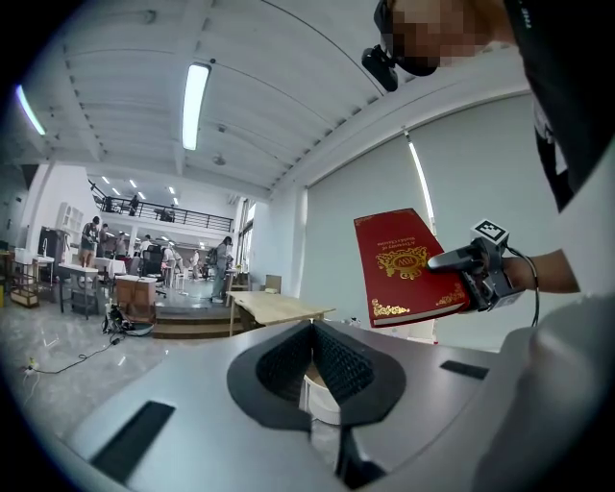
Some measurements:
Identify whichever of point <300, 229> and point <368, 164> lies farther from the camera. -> Point <300, 229>, by depth.
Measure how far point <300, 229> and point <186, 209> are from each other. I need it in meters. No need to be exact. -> They're about 4.3 meters apart.
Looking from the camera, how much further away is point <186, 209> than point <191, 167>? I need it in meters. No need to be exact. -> by 1.8 meters
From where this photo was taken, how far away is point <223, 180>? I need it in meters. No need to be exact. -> Approximately 2.5 meters.
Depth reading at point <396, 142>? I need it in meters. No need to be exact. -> Somewhere near 1.2 meters.
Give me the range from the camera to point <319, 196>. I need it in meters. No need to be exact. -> About 2.2 meters.
